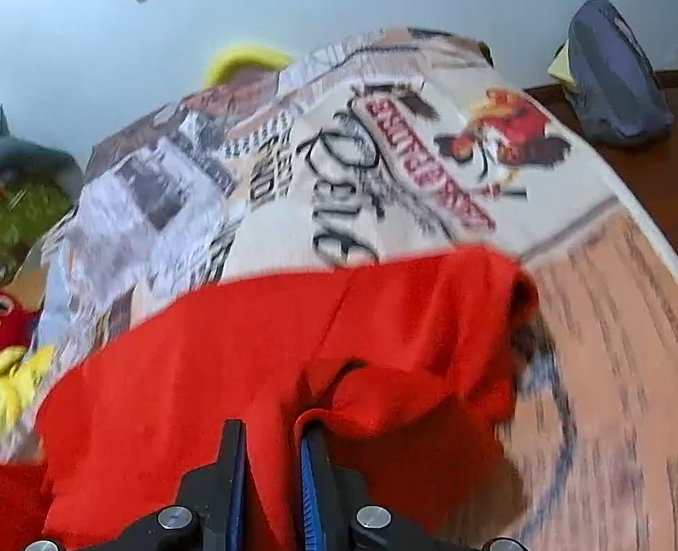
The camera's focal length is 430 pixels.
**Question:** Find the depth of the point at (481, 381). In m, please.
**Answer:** About 0.231 m.

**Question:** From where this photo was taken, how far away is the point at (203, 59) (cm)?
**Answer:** About 130.3 cm.

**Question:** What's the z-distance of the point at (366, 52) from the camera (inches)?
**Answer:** About 23.8 in.

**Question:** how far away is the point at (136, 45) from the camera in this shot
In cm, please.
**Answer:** About 123.3 cm.

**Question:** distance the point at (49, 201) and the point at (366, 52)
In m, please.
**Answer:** About 1.559 m.

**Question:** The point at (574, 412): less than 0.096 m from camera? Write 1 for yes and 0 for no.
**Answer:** 0

